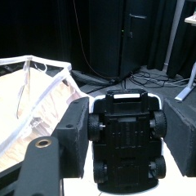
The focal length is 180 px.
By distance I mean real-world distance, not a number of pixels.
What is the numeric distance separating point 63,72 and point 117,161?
16.7 centimetres

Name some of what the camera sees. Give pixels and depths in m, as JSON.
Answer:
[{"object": "car", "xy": [126, 139], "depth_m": 0.094}]

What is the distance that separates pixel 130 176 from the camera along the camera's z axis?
0.10m

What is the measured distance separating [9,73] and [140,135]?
33.8 cm

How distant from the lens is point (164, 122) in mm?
92

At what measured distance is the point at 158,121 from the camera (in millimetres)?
92

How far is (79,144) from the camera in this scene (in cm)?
7.5

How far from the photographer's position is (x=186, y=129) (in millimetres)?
72

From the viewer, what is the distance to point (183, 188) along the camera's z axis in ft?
1.01

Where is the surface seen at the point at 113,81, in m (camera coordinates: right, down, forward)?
(0.155, -0.168, 1.781)

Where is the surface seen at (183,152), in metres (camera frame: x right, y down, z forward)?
(0.037, 0.024, 0.075)

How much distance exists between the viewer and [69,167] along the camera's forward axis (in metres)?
0.07

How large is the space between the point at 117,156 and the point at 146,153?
16 mm

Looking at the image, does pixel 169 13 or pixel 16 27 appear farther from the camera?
pixel 169 13

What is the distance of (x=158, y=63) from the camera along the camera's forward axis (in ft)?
6.83

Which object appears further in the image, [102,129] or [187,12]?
[187,12]

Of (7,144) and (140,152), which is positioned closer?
(140,152)

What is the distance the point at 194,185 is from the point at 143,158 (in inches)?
11.61
